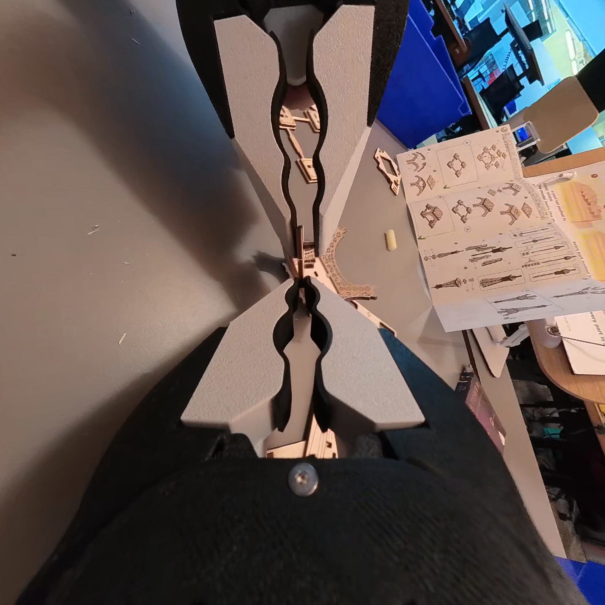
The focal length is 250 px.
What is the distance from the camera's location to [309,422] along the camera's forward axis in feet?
0.568

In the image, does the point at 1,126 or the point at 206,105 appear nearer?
the point at 1,126

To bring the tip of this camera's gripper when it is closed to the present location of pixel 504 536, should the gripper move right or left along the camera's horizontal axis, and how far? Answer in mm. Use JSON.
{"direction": "right", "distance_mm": 35}

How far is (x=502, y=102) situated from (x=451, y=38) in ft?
4.421

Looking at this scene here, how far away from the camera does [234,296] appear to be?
166mm

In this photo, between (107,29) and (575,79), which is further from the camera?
(575,79)

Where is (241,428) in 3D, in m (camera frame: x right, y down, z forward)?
(-0.015, 0.032, 0.065)

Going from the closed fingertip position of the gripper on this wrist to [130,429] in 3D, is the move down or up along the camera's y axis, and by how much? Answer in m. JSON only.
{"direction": "down", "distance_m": 0.045}

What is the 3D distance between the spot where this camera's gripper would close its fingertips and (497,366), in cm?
45.7

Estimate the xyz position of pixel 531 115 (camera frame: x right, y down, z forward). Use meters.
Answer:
(1.348, -1.099, 1.495)

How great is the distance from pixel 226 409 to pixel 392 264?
0.289 meters

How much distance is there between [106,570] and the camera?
0.039 metres

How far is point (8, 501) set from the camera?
0.088 meters

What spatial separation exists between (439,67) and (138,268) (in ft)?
1.536

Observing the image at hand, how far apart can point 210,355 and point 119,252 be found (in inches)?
3.61

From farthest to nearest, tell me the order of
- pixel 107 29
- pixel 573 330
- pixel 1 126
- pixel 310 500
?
pixel 573 330 > pixel 107 29 > pixel 1 126 > pixel 310 500

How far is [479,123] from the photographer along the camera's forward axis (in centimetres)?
178.7

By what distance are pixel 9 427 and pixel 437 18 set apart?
3.888 meters

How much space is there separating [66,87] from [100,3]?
8.3 cm

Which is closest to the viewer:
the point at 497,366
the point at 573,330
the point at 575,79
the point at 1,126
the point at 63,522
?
the point at 63,522

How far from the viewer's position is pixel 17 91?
12.3 cm

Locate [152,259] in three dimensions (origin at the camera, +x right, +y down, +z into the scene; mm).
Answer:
(-83, -24, 140)

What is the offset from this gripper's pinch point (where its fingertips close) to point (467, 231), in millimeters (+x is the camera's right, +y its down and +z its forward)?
(234, -87, 208)

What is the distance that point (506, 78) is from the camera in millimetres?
3289

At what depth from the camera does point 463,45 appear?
249.0cm

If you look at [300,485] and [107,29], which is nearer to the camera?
[300,485]

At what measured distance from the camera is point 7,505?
3.43 inches
